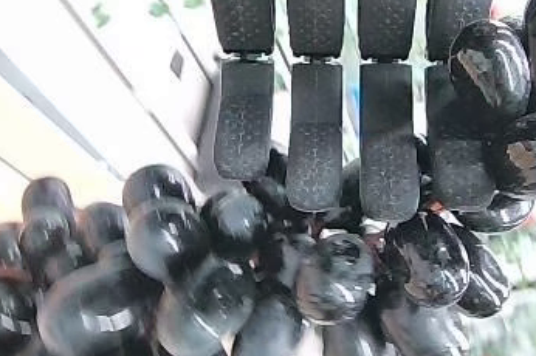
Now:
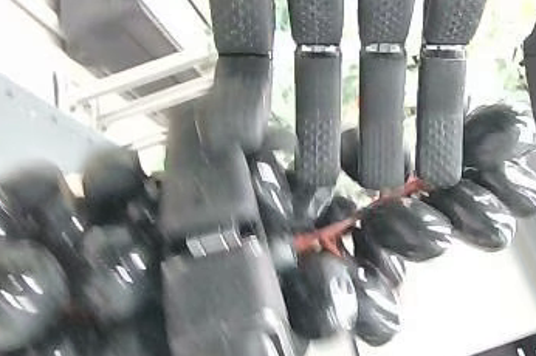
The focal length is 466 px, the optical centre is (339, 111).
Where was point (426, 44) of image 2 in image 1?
moved
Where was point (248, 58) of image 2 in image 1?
moved
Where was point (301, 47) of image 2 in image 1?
moved
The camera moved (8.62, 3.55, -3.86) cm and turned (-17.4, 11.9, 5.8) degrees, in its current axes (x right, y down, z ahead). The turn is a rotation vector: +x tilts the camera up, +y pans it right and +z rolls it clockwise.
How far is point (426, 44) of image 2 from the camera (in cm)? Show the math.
Same point in image 1: it moved, so can't triangulate
Depth by eye ≈ 13.1 cm
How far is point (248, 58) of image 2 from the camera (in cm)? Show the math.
Same point in image 1: it moved, so can't triangulate
Depth by eye ≈ 12.2 cm
